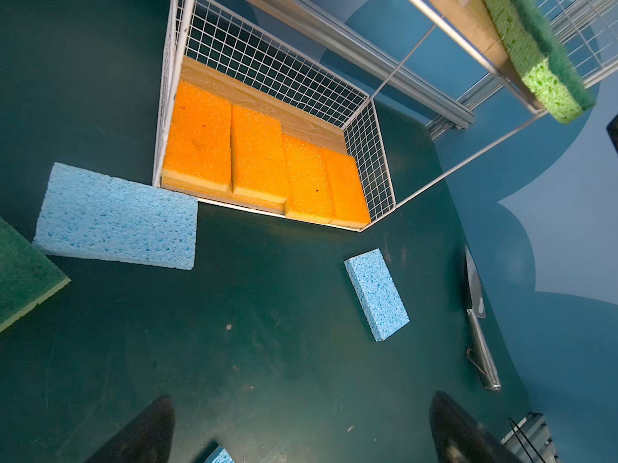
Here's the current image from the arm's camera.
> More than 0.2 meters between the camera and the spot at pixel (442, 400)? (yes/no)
no
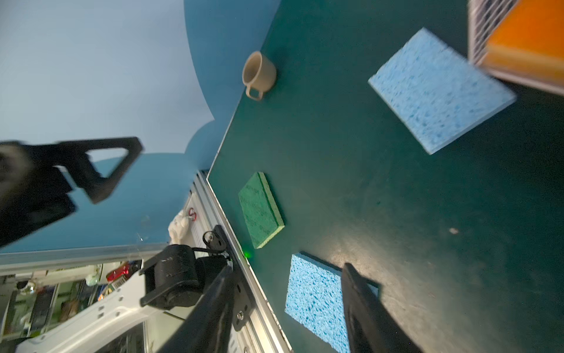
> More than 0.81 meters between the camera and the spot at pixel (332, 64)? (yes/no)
no
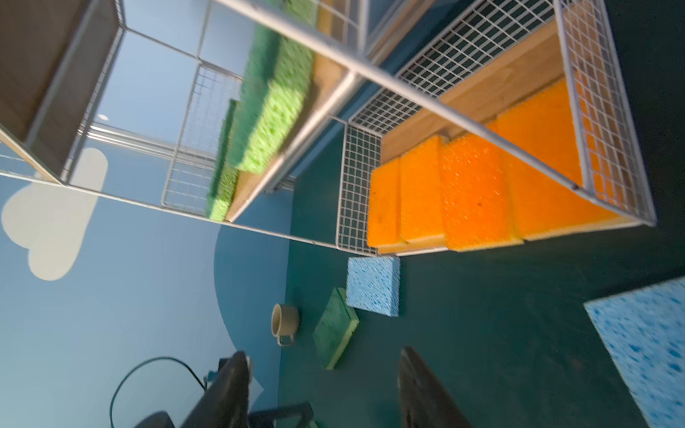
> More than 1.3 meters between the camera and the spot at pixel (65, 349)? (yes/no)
no
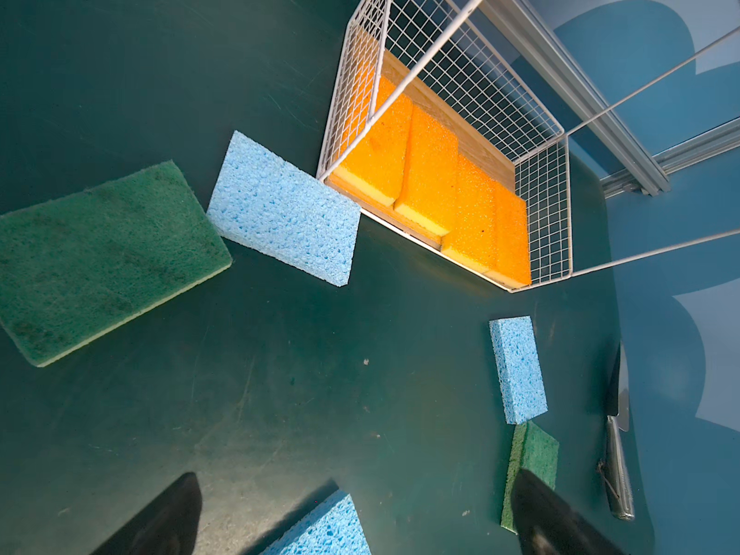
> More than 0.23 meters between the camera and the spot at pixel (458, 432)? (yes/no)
yes
